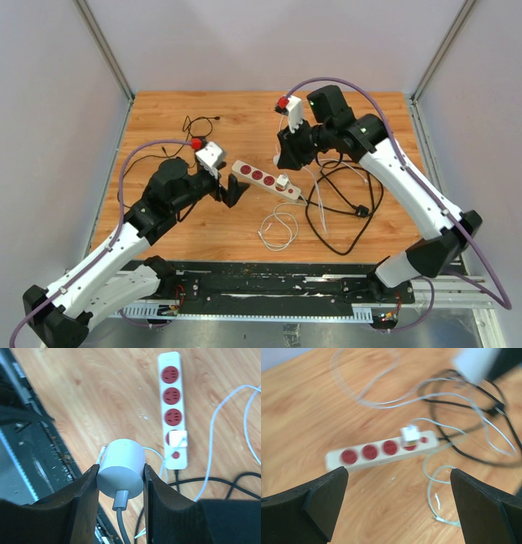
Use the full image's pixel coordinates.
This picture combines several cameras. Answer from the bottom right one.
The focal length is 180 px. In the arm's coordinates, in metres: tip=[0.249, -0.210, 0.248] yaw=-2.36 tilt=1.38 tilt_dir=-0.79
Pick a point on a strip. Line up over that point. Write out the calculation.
Strip: pixel (380, 452)
Spot straight below the gripper: (395, 513)
Gap right in the picture ≈ -0.039 m
Gap up in the picture ≈ 0.120 m
Picture right, in the arm's axes = (cos(yaw), sin(yaw)) = (cos(-2.36), sin(-2.36)) = (-0.710, -0.704)
Picture up, in the arm's axes = (-sin(yaw), cos(yaw)) = (0.704, -0.710)
Move = gap right × picture right + gap up × picture up = -0.039 × (-0.710, -0.704) + 0.120 × (0.704, -0.710) = (0.112, -0.058) m
New position = tip + move = (0.249, -0.210) + (0.112, -0.058) = (0.361, -0.268) m
Distance to move = √(0.112² + (-0.058)²) = 0.126 m
Lined up before moving (within 0.02 m)? 0.126 ≥ 0.02, so no
